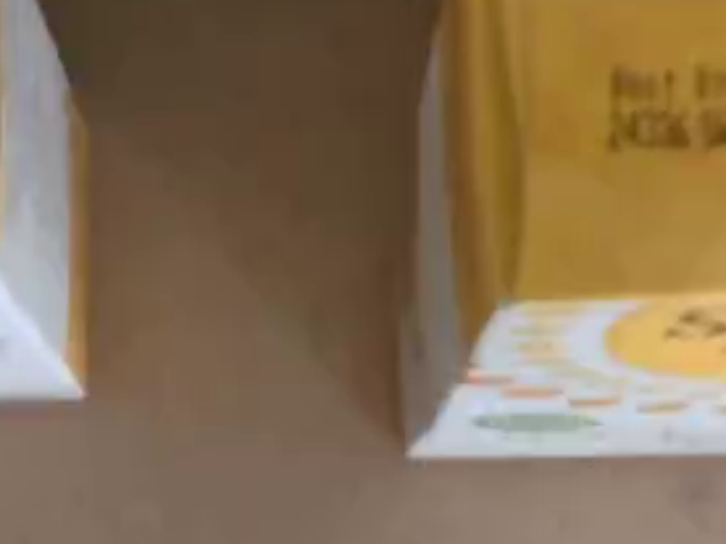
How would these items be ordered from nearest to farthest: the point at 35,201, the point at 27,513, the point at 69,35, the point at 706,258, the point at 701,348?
the point at 706,258, the point at 701,348, the point at 35,201, the point at 27,513, the point at 69,35

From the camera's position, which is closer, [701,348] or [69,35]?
[701,348]

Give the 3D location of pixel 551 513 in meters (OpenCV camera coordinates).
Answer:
(0.034, 0.044, 0.289)

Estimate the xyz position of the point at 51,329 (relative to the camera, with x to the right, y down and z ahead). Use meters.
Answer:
(-0.049, 0.009, 0.247)

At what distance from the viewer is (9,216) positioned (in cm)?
21.0

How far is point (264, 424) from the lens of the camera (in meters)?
0.29

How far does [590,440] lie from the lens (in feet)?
0.85

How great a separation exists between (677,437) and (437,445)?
3.9cm

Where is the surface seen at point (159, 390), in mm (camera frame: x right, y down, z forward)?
(-38, 22, 291)

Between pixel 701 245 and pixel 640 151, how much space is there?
11 mm

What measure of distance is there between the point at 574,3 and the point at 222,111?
0.483 feet

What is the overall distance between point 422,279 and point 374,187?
0.06 m

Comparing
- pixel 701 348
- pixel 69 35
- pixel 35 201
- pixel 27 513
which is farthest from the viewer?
pixel 69 35

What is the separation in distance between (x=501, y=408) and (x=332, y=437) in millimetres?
72

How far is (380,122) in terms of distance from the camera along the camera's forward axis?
30.5cm

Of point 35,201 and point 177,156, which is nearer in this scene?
point 35,201

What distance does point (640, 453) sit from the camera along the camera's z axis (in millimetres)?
284

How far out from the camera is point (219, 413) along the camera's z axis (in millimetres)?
291

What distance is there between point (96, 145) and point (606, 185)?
0.527ft

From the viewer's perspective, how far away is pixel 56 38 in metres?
0.31

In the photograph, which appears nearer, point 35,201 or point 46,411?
point 35,201

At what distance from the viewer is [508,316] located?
164 mm

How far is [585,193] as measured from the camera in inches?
6.32
